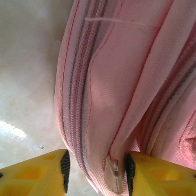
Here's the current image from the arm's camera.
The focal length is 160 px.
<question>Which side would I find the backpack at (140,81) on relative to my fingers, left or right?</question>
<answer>right</answer>
